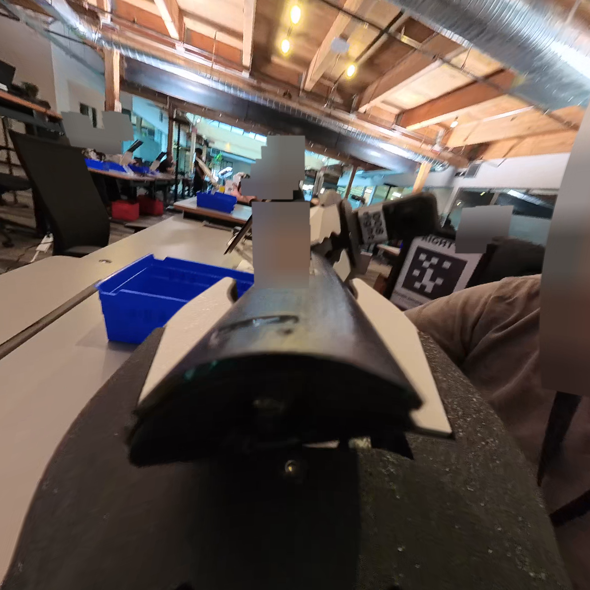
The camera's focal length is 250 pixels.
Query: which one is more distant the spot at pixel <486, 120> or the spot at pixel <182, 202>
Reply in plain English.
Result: The spot at pixel <486, 120> is further.
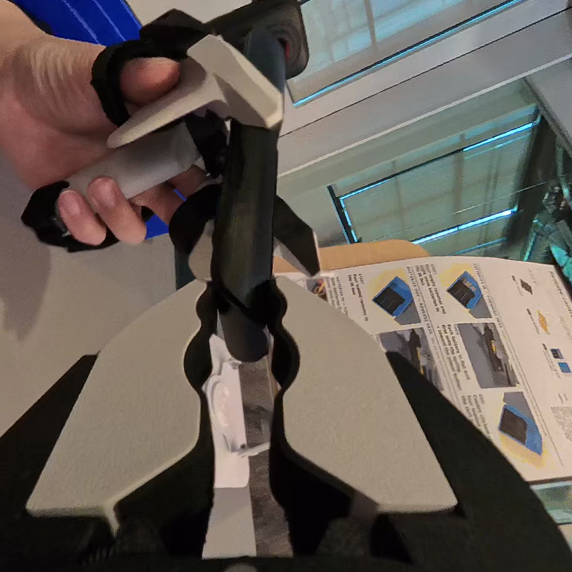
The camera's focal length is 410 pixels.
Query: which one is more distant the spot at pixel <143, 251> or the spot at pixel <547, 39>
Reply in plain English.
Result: The spot at pixel <547, 39> is further.
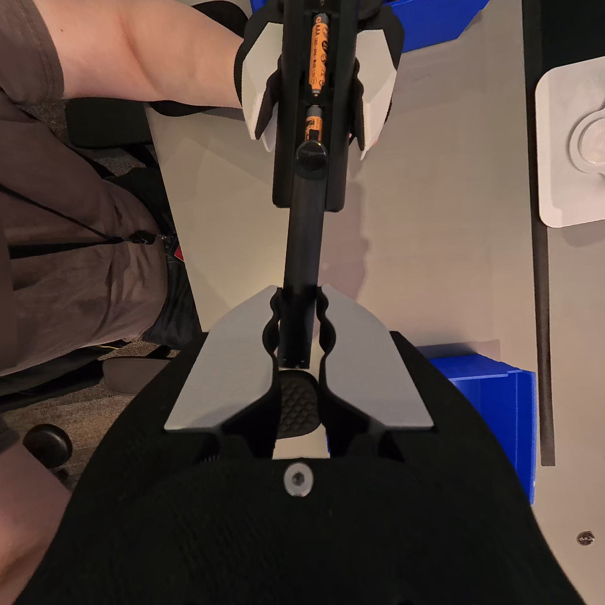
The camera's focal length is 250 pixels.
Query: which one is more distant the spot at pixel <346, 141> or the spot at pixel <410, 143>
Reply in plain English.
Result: The spot at pixel <410, 143> is further.
